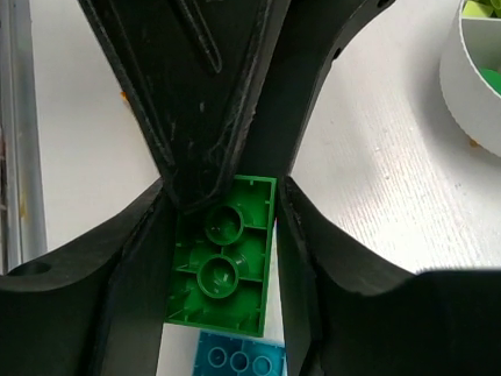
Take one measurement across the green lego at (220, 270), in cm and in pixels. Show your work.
Physical size: about 4.1 cm
Endpoints: (214, 330), (230, 191)
Size in the image = sqrt((230 - 214)^2 + (330 - 191)^2) = 140 px
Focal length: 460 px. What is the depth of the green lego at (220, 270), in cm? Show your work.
Distance = focal length * physical size / size in the image = 460 * 4.1 / 140 = 13.5 cm
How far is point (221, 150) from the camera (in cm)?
11.5
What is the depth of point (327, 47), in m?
0.182
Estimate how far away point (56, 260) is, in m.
0.081
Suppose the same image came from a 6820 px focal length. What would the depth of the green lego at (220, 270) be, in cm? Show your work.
Distance = focal length * physical size / size in the image = 6820 * 4.1 / 140 = 199.7 cm
